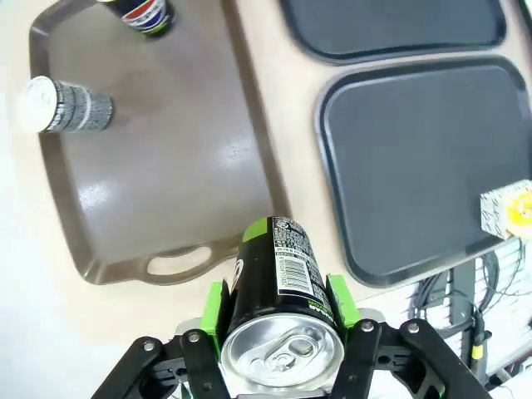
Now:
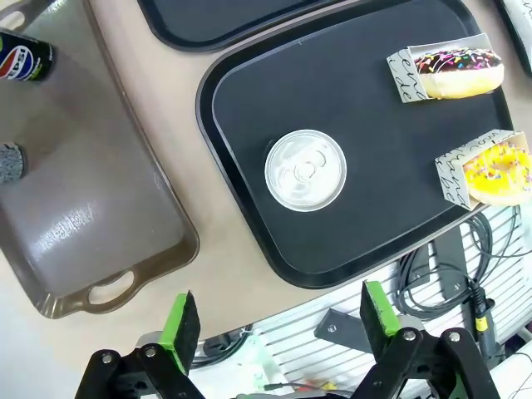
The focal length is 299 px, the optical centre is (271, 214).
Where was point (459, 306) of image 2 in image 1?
[460, 333]
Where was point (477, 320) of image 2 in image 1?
[474, 348]
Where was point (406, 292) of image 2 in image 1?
[422, 311]
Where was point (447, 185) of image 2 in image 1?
[487, 217]
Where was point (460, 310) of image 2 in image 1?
[460, 337]
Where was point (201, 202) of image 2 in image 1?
[296, 193]
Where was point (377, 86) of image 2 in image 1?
[452, 128]
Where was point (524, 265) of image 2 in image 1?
[519, 306]
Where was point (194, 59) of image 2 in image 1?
[317, 66]
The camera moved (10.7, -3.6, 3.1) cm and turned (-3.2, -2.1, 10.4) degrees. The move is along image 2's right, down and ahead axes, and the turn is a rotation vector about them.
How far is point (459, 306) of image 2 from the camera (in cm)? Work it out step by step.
Same point in image 1: (460, 333)
Lens distortion: too large to triangulate
Depth: about 55.0 cm
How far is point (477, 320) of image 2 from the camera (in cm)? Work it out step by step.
Same point in image 1: (474, 348)
Lens distortion: too large to triangulate
Depth: about 52.4 cm
